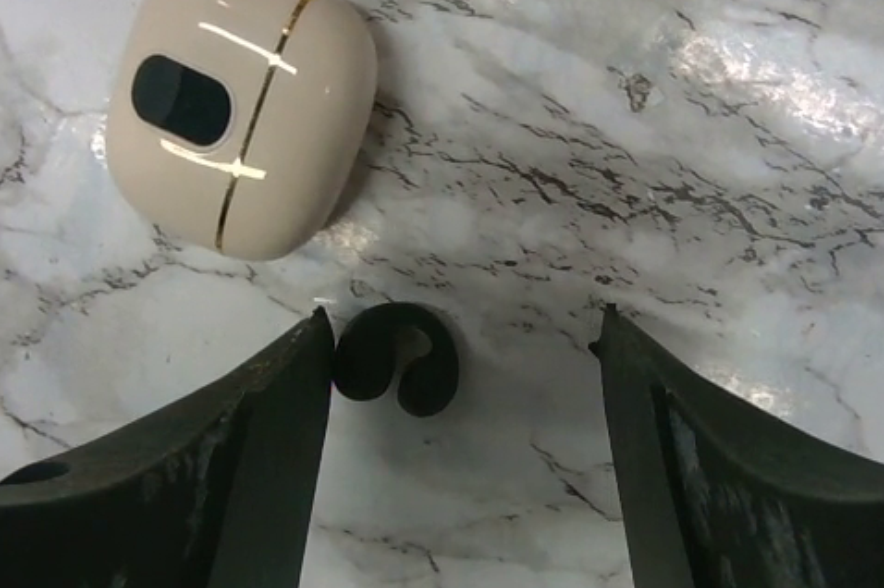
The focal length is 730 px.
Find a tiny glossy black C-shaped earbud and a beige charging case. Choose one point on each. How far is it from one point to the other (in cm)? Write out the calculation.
Tiny glossy black C-shaped earbud: pixel (367, 350), depth: about 15.3 cm
Beige charging case: pixel (246, 76), depth: about 12.3 cm
Offset in the image plane: about 5.3 cm
Depth offset = 15.3 - 12.3 = 3.0 cm
Straight-line distance = sqrt(offset in the image plane^2 + depth offset^2) = sqrt(5.3^2 + 3.0^2) = 6.1 cm
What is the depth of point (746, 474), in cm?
7.0
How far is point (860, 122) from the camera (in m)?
0.138
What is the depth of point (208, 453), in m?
0.085
